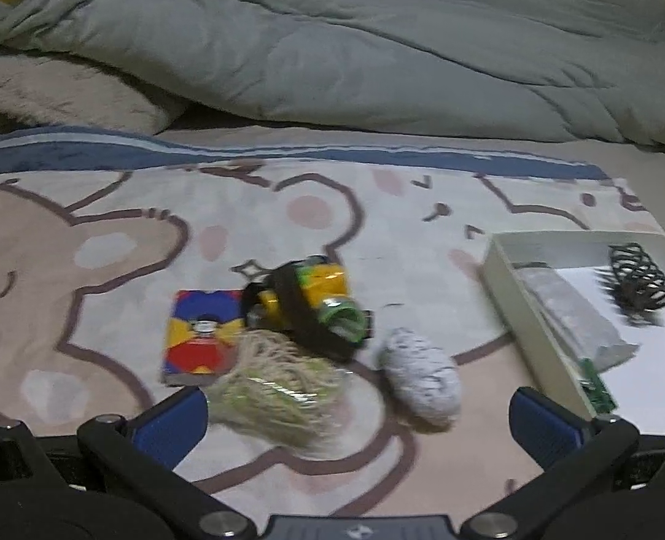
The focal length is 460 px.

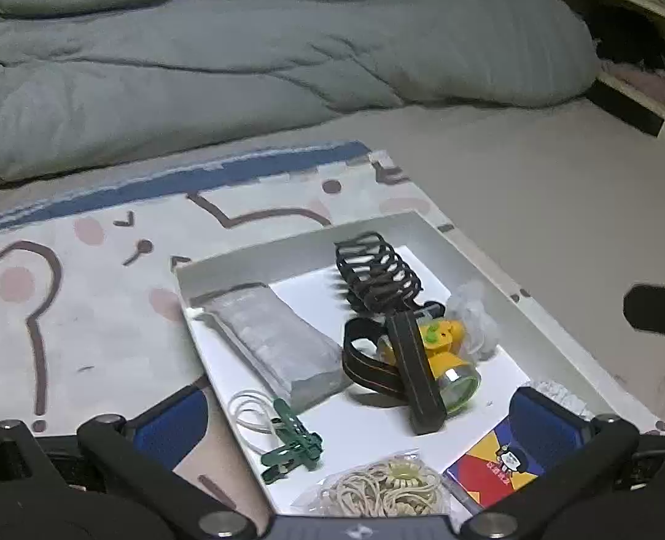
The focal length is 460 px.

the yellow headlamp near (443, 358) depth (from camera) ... 0.34 m.
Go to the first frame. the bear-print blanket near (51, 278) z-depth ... 0.38 m.
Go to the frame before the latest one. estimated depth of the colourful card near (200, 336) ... 0.35 m.
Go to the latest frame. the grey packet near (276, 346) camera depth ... 0.37 m.
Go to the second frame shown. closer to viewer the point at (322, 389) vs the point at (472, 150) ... The point at (322, 389).
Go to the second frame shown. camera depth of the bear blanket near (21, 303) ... 0.38 m.
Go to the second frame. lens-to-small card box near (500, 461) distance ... 0.30 m.
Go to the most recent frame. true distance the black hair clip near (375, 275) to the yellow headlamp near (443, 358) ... 0.10 m.
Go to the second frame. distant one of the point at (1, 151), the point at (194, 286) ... The point at (1, 151).
